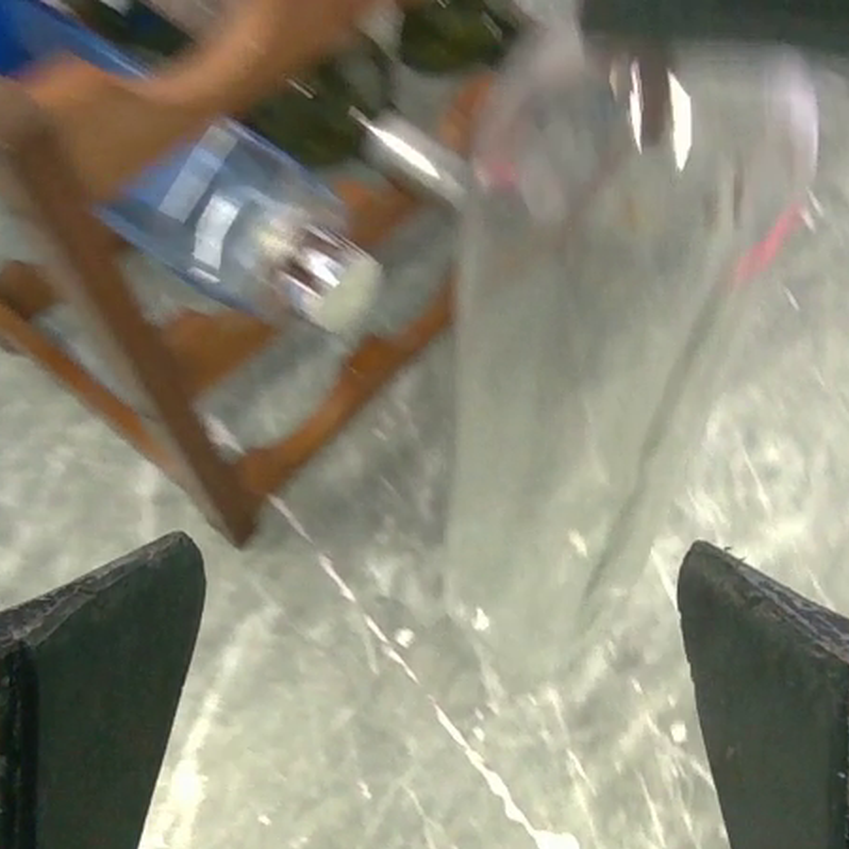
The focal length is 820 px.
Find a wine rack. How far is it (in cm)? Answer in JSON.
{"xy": [59, 127], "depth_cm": 22.4}
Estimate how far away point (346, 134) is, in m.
0.379
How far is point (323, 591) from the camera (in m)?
0.427
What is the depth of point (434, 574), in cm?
43.2
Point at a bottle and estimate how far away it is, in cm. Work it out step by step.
Position in the image: (231, 216)
Edge pixels: (211, 297), (303, 166)
Apparent span = sqrt((303 - 211)^2 + (297 - 166)^2) = 160 px
Actual span: about 6.2 cm
Distance from the camera = focal length * actual span / apparent span = 820 * 6.2 / 160 = 31.8 cm
